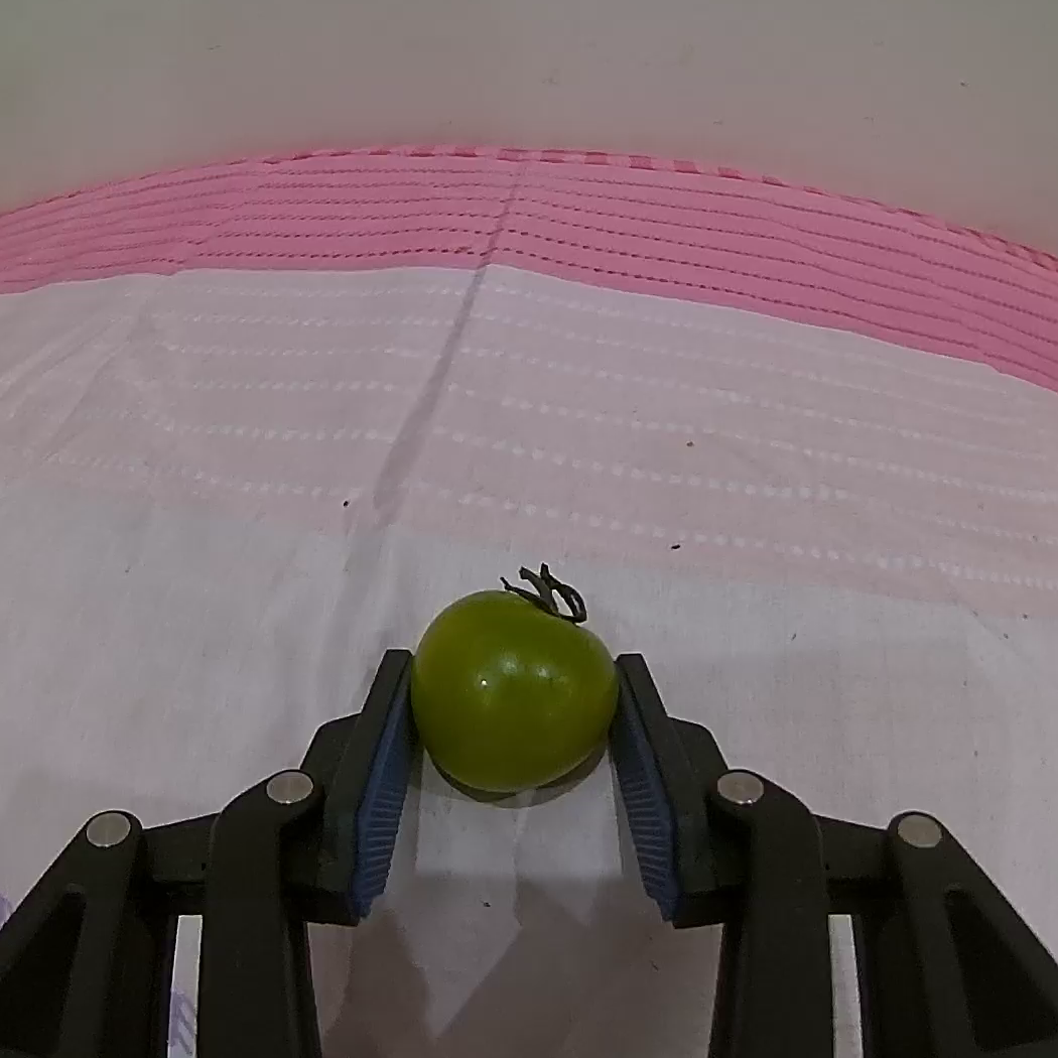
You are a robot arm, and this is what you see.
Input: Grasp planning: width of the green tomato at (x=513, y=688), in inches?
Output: Roughly 1.4in
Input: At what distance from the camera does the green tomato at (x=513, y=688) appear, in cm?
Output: Roughly 9.7cm
